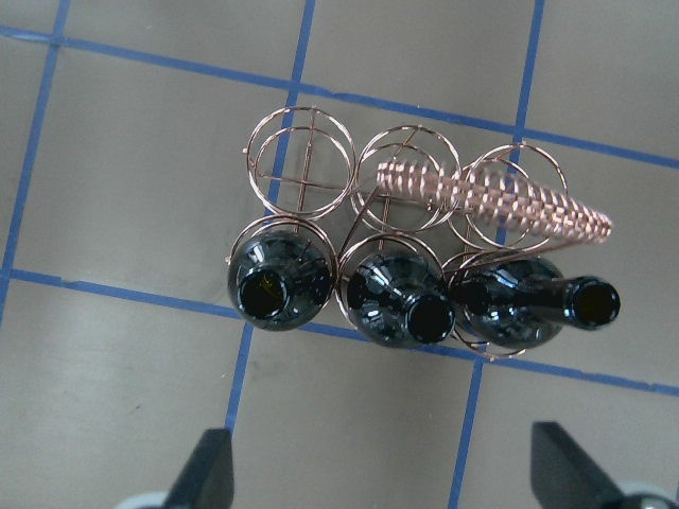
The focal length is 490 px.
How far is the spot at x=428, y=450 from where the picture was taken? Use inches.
19.6 inches
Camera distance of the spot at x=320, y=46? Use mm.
499 millimetres
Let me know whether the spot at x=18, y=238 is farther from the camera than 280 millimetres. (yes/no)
yes
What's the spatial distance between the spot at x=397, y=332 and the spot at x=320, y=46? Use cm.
32.1 centimetres
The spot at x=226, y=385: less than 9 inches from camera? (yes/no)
no
